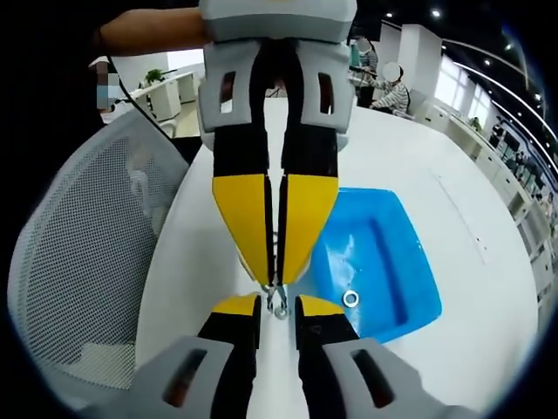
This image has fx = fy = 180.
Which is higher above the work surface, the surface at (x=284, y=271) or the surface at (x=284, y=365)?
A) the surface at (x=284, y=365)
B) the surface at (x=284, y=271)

B

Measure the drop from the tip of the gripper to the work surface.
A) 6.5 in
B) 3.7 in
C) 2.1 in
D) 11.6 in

C

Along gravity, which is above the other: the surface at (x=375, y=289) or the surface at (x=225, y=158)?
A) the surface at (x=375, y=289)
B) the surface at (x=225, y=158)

B

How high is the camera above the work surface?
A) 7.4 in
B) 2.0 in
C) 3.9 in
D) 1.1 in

A

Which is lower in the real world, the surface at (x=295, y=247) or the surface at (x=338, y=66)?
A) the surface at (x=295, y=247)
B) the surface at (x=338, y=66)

A

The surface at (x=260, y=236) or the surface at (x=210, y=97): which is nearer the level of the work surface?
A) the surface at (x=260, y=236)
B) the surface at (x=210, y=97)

A

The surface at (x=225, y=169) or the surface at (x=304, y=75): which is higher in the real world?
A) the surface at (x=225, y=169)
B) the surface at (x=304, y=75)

B

